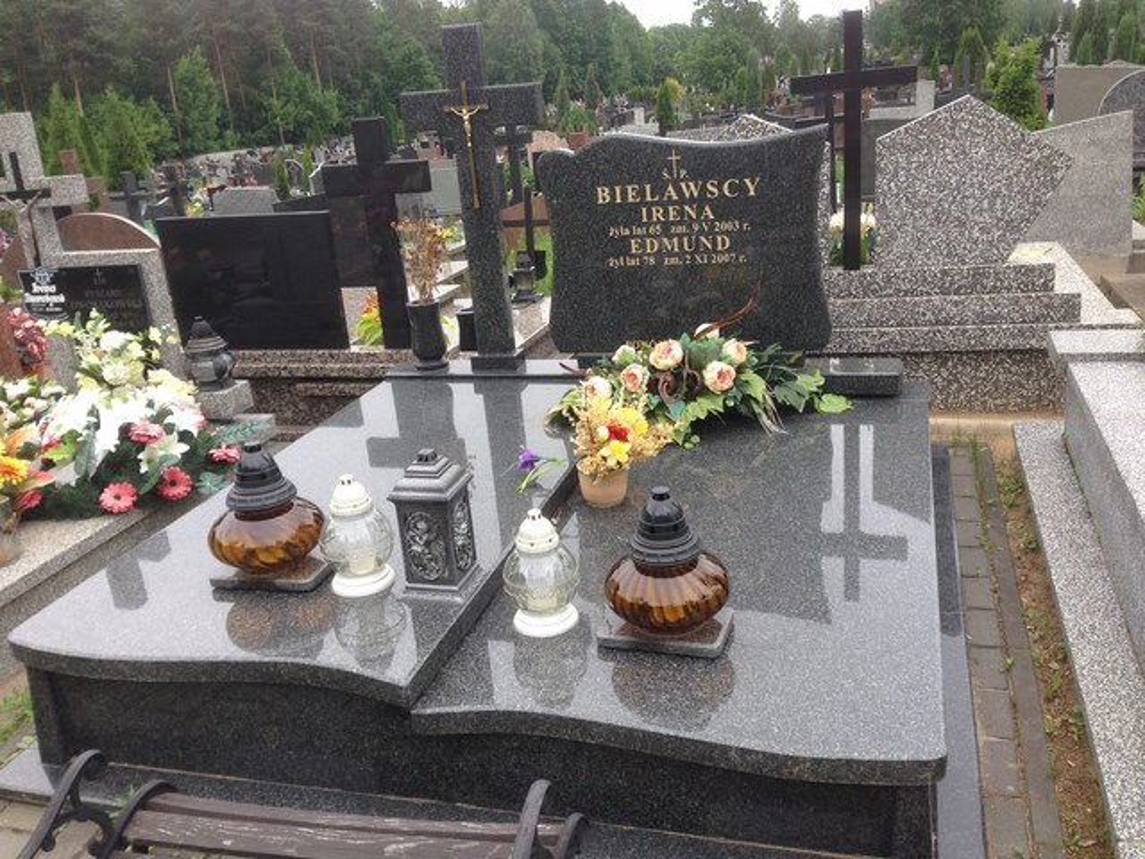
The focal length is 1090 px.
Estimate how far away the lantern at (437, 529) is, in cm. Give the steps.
Edges: (427, 449), (437, 590)
Physical size ≈ 30.1 cm
Size in pixels = √((437 − 427)² + (590 − 449)²) = 141 px
Distance from the camera = focal length × physical size / size in pixels = 1090 × 30.1 / 141 = 232.7 cm
